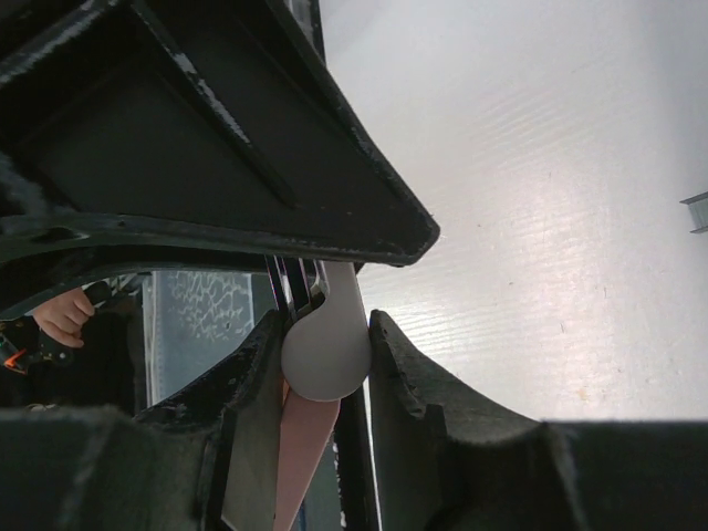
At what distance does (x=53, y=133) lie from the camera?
3.38 inches

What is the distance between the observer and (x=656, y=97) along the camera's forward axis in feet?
0.650

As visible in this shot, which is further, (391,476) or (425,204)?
(425,204)

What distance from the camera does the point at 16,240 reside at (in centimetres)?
8.1

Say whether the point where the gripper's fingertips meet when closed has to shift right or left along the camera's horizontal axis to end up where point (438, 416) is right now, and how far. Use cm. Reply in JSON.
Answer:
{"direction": "right", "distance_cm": 2.1}

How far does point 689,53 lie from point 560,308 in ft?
0.378

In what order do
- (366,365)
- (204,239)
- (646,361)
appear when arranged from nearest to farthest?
(204,239) < (366,365) < (646,361)

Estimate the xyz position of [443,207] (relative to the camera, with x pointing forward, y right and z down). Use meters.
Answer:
(0.290, 0.053, -0.035)

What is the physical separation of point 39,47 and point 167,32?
21mm

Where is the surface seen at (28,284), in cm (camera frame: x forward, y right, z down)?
(13.6, -9.7, 0.6)

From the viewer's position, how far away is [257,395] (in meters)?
0.084

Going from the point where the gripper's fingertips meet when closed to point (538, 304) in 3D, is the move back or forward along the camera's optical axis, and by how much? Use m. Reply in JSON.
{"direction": "forward", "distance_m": 0.089}

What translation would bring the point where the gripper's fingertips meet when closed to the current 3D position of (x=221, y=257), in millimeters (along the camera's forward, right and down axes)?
(-1, -33, -20)

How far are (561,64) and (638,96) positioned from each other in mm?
42

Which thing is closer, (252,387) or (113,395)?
(252,387)

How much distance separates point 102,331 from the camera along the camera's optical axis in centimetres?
101.6

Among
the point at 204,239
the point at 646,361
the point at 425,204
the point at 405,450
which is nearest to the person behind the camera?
the point at 405,450

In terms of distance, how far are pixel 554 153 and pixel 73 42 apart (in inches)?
8.34

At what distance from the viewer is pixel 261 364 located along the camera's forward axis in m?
0.098

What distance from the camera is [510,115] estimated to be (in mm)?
252

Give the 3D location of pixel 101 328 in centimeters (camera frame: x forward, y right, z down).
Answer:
(101.9, -55.7, 13.8)

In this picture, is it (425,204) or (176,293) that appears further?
(176,293)

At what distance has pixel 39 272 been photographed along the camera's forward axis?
13.6cm

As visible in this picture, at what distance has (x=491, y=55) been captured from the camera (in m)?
0.262

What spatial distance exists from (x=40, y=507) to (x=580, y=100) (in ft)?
0.815

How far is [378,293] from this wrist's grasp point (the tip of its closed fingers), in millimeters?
187

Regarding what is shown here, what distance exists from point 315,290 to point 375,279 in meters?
0.207
